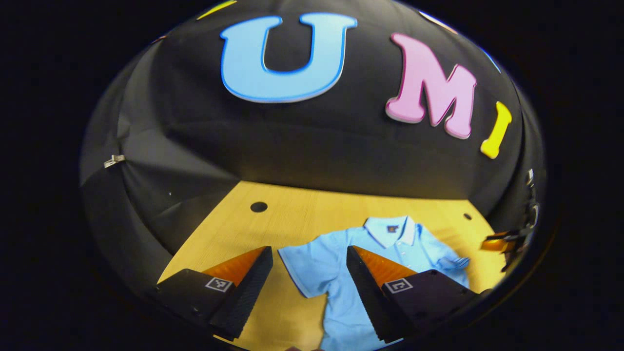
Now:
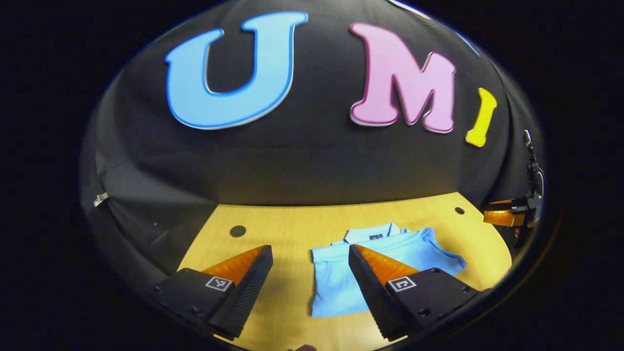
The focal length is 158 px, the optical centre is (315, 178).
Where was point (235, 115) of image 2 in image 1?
[286, 93]
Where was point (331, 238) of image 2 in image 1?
[351, 224]
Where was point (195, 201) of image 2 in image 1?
[218, 174]
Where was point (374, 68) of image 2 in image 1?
[408, 73]
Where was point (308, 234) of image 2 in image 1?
[328, 218]
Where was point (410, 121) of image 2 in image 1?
[434, 122]
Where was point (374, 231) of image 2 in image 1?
[391, 222]
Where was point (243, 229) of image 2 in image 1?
[264, 205]
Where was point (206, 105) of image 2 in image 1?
[261, 79]
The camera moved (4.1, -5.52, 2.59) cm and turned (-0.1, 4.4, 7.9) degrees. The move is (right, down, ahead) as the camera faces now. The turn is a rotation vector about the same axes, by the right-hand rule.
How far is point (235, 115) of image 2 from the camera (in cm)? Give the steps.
In image 1: (286, 93)
Lens distortion: too large to triangulate
Depth by eye ≈ 25.0 cm
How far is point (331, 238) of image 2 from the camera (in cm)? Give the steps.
In image 1: (351, 224)
Lens distortion: too large to triangulate
Depth by eye ≈ 39.9 cm
